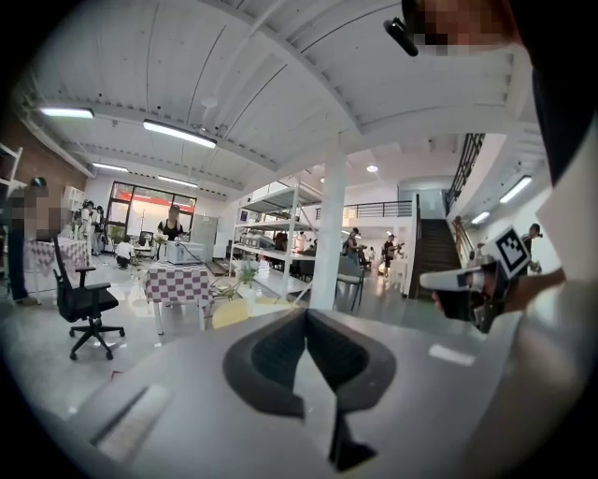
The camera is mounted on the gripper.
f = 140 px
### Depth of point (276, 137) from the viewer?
~208.0 cm.

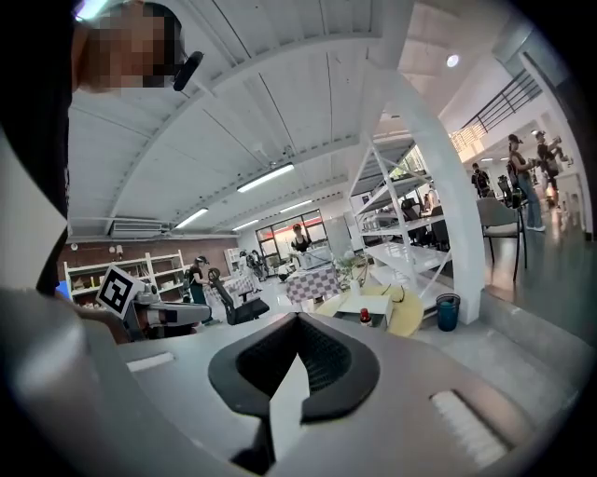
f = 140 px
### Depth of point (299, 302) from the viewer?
~182.7 cm.

